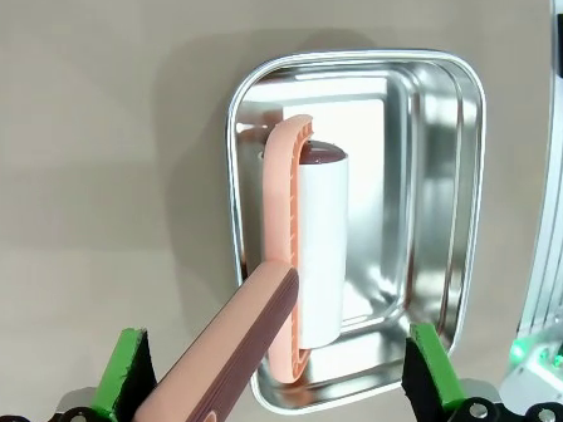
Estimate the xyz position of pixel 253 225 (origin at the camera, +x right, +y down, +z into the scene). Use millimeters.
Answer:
(-15, 7, 235)

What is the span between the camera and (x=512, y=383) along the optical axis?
0.576m

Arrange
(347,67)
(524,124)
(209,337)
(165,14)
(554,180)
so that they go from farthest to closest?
(554,180) → (524,124) → (347,67) → (165,14) → (209,337)

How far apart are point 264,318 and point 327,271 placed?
0.174ft

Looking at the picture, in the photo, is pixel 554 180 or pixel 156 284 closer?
pixel 156 284

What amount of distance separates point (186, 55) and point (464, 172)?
0.500 feet

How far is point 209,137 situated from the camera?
0.229 meters

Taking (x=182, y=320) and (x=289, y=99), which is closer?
(x=289, y=99)

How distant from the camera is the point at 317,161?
19.3cm

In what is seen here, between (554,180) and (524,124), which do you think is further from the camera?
(554,180)

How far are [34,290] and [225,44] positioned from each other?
168 millimetres

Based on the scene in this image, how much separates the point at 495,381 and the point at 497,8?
31.7cm

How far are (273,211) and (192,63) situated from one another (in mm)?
87

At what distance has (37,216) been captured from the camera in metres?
0.215

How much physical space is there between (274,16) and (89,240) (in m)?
0.151

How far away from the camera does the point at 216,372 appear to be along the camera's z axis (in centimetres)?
12.9

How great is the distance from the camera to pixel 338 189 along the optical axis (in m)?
0.199

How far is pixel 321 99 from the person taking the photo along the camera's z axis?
0.236 meters

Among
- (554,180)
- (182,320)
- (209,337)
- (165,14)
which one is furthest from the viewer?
(554,180)

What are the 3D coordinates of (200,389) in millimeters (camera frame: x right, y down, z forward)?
(-23, 51, 121)

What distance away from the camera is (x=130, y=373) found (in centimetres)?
11.3

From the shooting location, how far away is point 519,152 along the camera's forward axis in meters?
0.292

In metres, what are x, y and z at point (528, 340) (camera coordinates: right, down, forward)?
(0.363, 0.190, 0.585)
